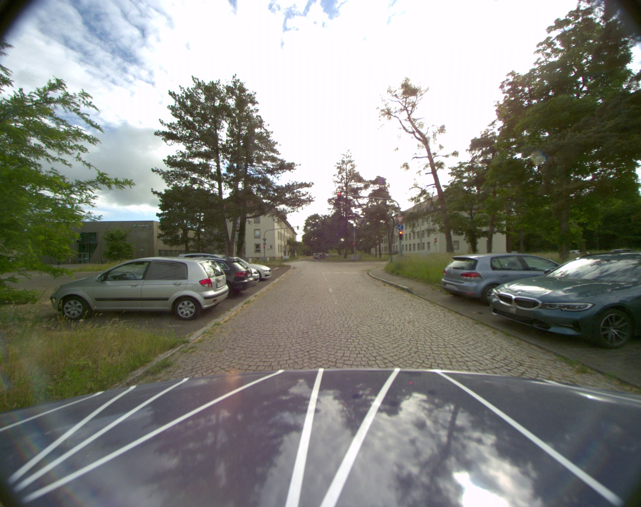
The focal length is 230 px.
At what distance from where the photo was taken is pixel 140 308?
5.18 m

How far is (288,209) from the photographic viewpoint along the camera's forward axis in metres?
26.5

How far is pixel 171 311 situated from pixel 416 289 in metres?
8.52

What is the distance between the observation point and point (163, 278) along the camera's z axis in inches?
209

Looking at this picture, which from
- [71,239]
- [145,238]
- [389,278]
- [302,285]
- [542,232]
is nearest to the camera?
[71,239]

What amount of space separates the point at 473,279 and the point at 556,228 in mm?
22448

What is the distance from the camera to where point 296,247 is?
73.1 m

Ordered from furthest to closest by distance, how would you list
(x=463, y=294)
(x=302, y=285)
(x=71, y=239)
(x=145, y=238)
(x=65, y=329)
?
(x=145, y=238) > (x=302, y=285) > (x=71, y=239) > (x=463, y=294) > (x=65, y=329)

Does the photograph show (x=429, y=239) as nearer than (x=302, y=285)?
No

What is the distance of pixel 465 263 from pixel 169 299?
8.07 meters

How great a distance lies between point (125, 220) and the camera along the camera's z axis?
52891mm

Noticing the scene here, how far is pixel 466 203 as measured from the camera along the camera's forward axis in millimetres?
28729

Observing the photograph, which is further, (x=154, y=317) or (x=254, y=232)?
(x=254, y=232)

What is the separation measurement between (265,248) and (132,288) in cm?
4016

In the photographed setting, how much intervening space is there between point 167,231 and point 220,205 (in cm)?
3567

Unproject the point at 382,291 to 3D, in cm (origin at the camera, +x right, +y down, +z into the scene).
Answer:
(255, 150, 943)

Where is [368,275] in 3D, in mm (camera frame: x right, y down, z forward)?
(3385, 1435, 16245)

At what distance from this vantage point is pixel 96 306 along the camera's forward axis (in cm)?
508

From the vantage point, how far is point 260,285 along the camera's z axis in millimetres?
12458

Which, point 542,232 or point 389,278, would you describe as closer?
point 389,278

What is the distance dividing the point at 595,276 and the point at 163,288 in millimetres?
9860

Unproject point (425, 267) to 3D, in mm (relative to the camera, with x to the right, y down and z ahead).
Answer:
(5595, 643, 12138)

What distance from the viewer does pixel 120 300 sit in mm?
5097
